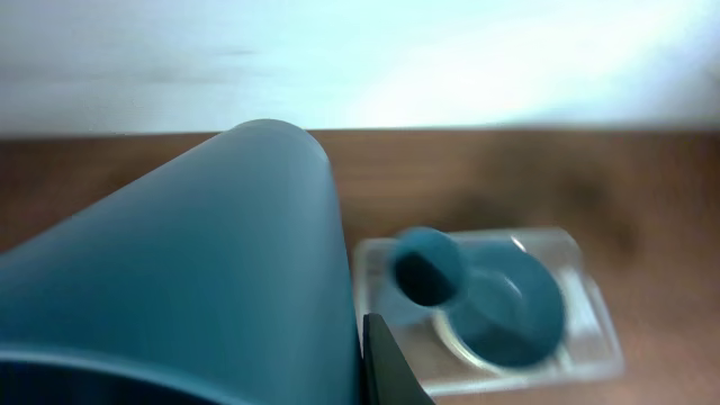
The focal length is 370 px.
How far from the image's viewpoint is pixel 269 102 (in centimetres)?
61.3

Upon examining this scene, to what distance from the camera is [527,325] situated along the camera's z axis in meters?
0.501

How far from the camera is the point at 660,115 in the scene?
812mm

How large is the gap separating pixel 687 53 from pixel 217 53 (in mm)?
815

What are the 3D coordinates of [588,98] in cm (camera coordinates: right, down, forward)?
(45.8, -21.3, 73.0)

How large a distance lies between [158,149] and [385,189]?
393mm

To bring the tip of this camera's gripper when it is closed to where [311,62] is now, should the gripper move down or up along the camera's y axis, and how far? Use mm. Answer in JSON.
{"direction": "up", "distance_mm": 250}

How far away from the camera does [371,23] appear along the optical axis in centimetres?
51.5

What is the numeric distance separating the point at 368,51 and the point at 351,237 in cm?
28.9

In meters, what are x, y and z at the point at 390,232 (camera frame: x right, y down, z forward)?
(0.047, 0.046, 0.598)

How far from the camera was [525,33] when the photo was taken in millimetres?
571

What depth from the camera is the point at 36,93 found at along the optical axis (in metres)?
0.523

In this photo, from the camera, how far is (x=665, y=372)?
54.3 centimetres

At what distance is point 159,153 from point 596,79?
0.804m

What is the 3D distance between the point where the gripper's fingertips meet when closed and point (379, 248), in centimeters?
38.3

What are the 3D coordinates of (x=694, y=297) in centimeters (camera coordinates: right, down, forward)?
(56.5, 15.9, 61.3)

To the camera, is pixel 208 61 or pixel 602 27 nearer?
pixel 208 61

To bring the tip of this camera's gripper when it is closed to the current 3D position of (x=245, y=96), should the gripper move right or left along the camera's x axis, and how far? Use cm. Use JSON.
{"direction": "left", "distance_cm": 18.8}

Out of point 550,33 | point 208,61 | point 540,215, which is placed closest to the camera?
point 208,61

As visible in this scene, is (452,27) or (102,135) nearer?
(452,27)

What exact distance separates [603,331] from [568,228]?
0.740ft

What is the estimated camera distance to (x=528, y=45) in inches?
23.37

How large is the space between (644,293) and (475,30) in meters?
0.512

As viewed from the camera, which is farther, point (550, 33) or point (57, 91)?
point (550, 33)

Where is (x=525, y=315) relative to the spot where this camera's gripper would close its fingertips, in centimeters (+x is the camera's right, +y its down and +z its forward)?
(23.1, 12.3, 41.5)

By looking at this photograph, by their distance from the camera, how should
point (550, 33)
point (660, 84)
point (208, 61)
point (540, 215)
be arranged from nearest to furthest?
point (208, 61) → point (550, 33) → point (540, 215) → point (660, 84)

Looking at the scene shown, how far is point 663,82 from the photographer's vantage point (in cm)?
71.8
